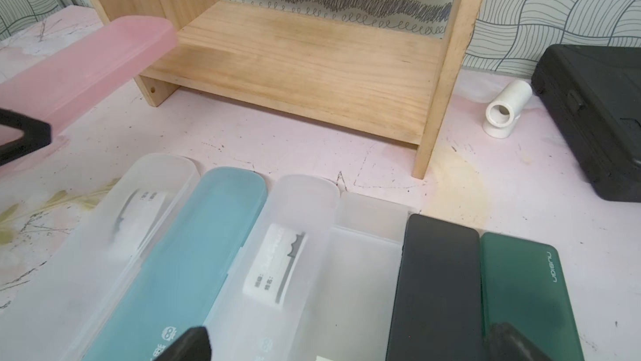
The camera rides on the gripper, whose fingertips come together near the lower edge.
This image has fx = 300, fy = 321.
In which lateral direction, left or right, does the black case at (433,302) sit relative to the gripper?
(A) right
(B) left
A
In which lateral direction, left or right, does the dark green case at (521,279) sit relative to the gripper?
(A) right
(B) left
A
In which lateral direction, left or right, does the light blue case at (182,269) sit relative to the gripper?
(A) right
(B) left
B
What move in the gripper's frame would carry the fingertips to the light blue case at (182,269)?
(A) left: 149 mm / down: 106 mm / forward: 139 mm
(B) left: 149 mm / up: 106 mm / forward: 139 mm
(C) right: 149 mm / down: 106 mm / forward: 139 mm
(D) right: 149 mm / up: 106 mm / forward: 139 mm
A
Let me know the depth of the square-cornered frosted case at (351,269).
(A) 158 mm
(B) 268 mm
B
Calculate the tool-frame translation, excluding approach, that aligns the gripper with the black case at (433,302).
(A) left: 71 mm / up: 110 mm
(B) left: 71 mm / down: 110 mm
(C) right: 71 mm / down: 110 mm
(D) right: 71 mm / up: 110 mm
C
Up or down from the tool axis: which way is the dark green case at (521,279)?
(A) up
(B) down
B
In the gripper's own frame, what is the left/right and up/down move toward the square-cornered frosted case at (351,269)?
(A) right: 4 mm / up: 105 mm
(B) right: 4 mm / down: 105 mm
B
